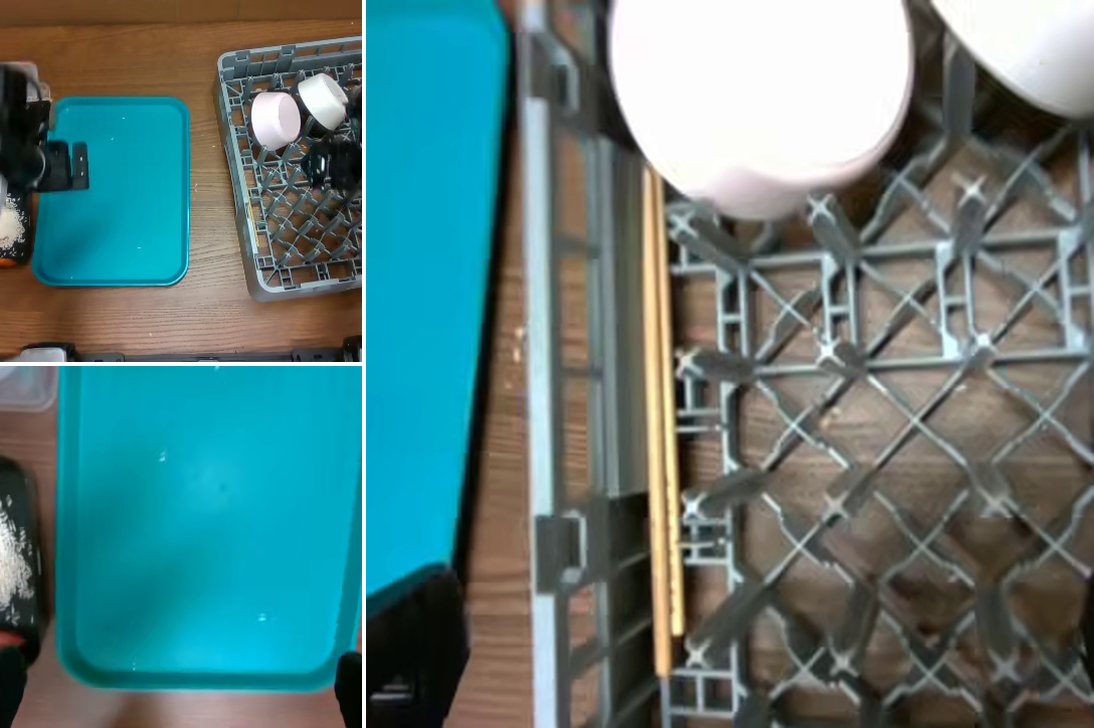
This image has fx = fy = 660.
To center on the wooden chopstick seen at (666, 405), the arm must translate left.
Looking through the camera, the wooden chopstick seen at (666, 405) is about 314 mm away.
